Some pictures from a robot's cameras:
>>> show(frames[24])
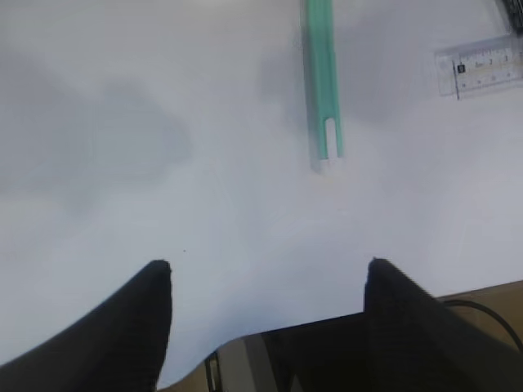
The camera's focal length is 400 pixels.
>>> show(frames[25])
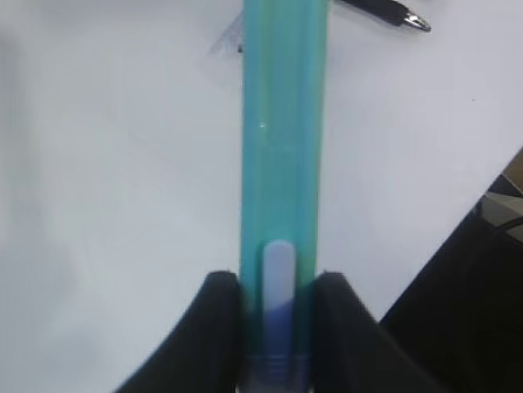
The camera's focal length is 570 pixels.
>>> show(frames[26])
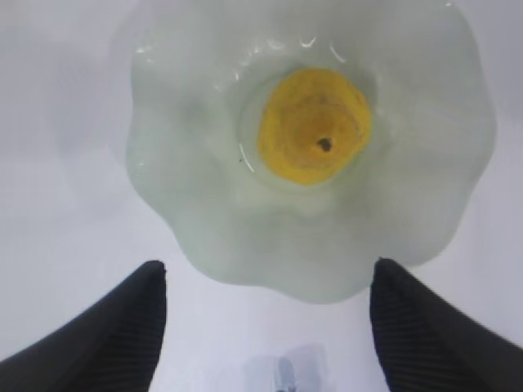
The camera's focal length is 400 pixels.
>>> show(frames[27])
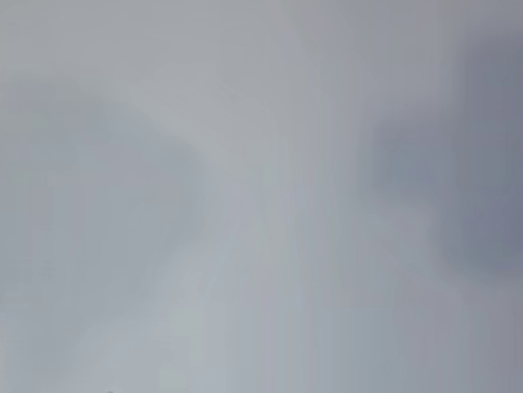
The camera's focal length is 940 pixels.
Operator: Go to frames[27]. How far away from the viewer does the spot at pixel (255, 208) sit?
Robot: 26.1 cm
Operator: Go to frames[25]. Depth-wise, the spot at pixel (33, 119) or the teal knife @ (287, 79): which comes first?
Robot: the teal knife @ (287, 79)
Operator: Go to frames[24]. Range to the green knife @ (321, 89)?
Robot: 24.9 cm
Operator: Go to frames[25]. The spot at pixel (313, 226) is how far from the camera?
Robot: 10.9 cm
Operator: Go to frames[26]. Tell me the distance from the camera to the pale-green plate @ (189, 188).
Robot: 29.2 cm
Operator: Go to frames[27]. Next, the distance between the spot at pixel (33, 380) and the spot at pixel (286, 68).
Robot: 10.9 cm
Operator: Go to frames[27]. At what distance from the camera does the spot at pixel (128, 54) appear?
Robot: 26.6 cm
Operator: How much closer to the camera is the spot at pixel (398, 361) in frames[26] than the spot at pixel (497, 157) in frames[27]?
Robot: 15.7 cm
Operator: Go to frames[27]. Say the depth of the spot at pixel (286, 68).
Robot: 26.3 cm
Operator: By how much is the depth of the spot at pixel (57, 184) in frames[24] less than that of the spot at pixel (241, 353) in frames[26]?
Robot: 4.9 cm
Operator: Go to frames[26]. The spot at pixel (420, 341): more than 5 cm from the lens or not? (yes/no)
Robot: yes
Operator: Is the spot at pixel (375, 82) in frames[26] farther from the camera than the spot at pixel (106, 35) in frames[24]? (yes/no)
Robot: yes
